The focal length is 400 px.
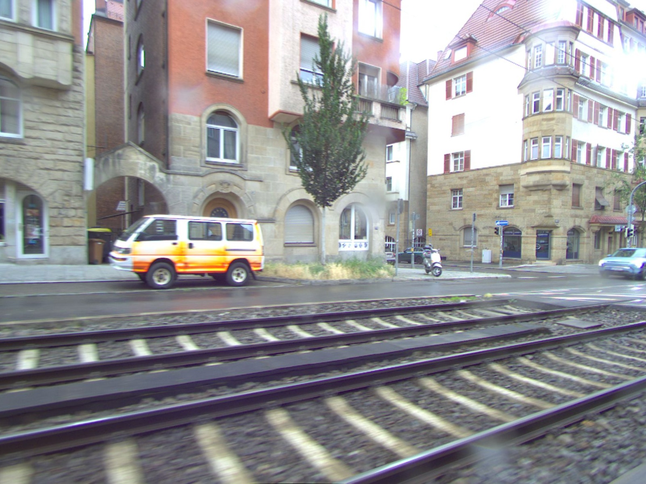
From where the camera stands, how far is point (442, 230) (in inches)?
1489

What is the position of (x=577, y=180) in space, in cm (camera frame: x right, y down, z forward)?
(1997, -468, 3255)

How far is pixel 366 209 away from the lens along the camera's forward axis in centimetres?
2059

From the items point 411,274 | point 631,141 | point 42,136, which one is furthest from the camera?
point 631,141

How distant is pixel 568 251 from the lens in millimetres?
33105

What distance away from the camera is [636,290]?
533 inches

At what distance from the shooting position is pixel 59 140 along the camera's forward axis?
1278cm

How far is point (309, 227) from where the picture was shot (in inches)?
749

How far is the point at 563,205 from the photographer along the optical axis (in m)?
31.4

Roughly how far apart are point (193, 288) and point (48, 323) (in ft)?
20.5

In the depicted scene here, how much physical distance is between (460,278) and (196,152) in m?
11.4

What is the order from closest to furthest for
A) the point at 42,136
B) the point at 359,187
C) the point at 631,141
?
the point at 42,136 < the point at 359,187 < the point at 631,141

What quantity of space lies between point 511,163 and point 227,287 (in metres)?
28.5

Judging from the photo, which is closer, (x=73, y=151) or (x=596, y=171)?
(x=73, y=151)

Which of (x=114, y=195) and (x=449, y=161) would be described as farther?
(x=449, y=161)

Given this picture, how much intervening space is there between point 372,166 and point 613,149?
2802 cm

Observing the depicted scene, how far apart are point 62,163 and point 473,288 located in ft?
45.7

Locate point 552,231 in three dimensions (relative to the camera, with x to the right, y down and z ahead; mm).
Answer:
(17177, -750, 30977)

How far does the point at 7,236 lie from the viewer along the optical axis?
483 inches

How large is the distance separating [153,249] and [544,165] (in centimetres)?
2909

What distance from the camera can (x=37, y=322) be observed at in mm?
12729

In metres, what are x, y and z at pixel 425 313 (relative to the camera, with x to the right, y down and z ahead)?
(2.23, 1.50, 8.85)
